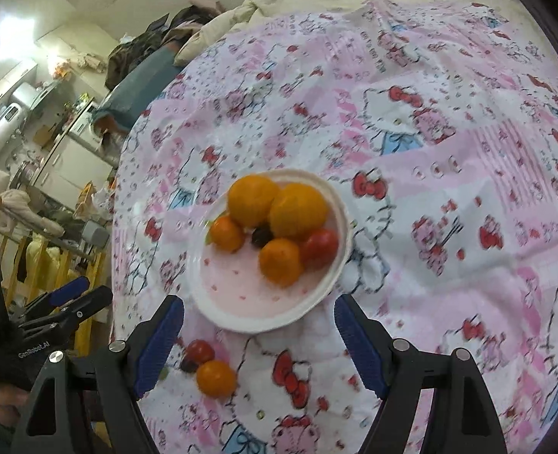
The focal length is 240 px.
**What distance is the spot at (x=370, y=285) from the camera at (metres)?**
approx. 0.196 metres

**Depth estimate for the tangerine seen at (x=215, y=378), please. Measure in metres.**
approx. 0.194 metres

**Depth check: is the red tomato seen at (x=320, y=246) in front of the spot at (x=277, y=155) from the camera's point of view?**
yes

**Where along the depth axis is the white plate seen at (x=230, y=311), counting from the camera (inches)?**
approx. 9.1 inches

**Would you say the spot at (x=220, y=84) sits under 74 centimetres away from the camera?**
yes

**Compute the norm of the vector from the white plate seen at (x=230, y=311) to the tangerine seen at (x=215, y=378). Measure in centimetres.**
approx. 7.4 centimetres

